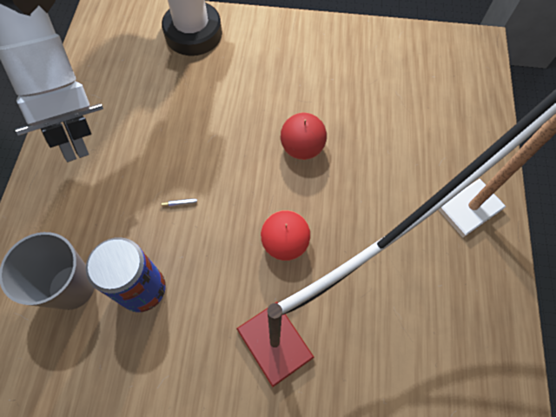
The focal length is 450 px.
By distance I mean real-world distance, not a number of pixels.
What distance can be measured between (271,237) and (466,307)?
0.284 m

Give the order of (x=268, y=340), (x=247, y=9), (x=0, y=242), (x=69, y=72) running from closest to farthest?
(x=69, y=72) < (x=268, y=340) < (x=0, y=242) < (x=247, y=9)

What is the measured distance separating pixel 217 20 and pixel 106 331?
53.4 centimetres

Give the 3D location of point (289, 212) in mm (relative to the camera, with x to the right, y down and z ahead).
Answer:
(16, 5, 615)

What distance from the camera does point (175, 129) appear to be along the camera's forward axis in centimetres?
73.1

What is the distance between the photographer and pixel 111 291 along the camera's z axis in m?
0.504

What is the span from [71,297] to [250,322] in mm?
227

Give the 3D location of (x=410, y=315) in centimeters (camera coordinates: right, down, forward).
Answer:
(18.0, 14.6, 61.3)

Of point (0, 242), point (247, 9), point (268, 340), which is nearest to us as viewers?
point (268, 340)

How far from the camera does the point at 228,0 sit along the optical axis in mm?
1914

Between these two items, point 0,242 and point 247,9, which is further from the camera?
point 247,9

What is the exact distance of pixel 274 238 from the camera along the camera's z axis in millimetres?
595

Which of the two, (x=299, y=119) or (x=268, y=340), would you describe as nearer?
(x=268, y=340)

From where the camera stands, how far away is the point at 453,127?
736 millimetres

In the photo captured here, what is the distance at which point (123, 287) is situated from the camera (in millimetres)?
505

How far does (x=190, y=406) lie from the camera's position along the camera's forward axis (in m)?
0.567

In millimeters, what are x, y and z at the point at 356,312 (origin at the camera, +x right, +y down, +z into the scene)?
(107, 141, 615)

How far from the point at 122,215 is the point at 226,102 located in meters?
0.250

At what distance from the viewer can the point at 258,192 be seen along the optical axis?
0.686 m

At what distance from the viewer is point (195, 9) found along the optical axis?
72.7 centimetres

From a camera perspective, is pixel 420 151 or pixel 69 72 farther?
pixel 420 151

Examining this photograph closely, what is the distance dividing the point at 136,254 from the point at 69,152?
0.150 m

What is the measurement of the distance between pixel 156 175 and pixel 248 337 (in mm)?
286
